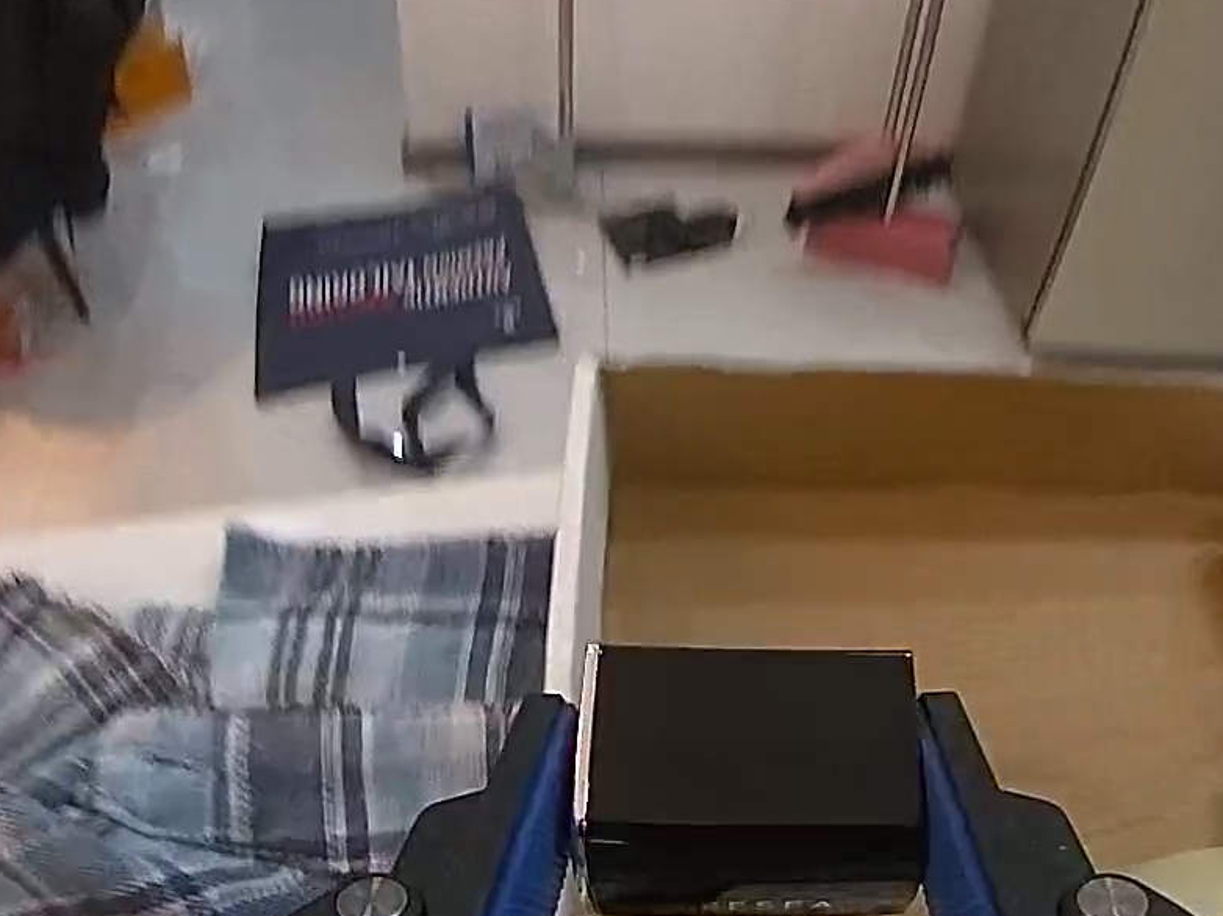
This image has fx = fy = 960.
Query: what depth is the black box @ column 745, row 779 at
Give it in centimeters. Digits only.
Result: 10.1
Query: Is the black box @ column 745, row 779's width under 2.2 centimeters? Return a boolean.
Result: false
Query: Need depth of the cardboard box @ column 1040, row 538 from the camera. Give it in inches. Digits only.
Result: 8.7
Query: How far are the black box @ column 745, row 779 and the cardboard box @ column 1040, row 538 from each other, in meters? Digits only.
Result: 0.139
